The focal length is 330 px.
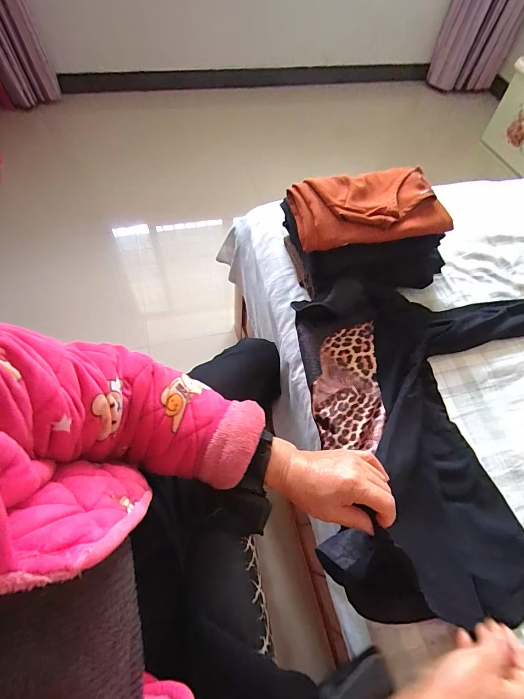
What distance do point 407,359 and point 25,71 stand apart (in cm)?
275.0

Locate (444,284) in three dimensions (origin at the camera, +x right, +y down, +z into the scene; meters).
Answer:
(0.380, -0.135, 0.698)

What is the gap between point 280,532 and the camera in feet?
5.125

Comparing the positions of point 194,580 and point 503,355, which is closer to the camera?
point 194,580

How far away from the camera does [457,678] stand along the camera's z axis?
1.018 feet

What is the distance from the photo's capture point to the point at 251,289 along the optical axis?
2.672 ft

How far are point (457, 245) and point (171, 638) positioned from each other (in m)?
0.856

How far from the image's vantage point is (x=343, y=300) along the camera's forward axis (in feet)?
1.837

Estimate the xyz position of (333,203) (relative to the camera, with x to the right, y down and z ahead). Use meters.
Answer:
(0.122, -0.249, 0.569)

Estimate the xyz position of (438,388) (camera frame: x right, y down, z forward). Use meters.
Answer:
(0.299, 0.066, 0.567)

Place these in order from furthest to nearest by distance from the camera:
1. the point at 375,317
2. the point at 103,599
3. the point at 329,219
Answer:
1. the point at 375,317
2. the point at 329,219
3. the point at 103,599

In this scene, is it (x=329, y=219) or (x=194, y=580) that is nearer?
(x=194, y=580)

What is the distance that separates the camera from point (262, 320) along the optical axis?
2.588 feet

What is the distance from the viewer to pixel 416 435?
49.7 centimetres

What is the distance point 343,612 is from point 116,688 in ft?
1.628

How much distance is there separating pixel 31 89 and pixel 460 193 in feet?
8.307

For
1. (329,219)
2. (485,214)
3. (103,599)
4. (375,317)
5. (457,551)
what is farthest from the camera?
(485,214)

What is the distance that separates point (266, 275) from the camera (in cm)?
72.3

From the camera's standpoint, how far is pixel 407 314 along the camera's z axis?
2.046 feet

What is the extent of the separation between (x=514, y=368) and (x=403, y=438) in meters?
0.304

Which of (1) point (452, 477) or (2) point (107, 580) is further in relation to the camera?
(1) point (452, 477)

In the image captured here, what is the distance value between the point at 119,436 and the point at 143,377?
6.2 cm

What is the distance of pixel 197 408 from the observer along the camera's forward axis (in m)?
0.351
